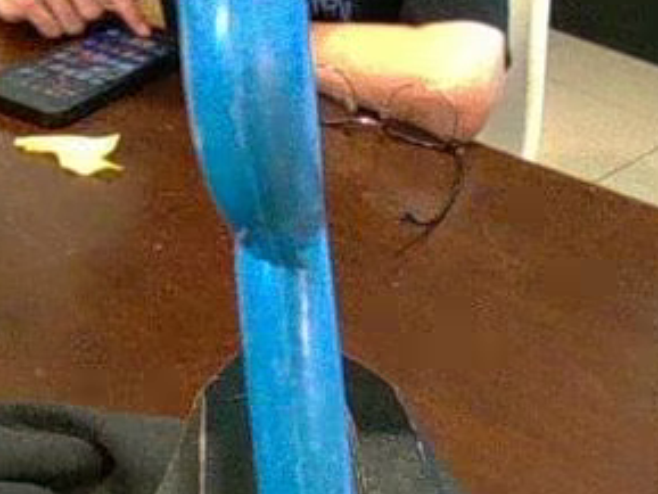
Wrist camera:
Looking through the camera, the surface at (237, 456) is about 8.0 centimetres away.
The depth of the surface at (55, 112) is 57.7 centimetres.
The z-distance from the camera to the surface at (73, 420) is 30.9 centimetres.
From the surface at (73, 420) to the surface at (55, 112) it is 31.8 centimetres.
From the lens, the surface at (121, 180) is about 52.4 centimetres away.
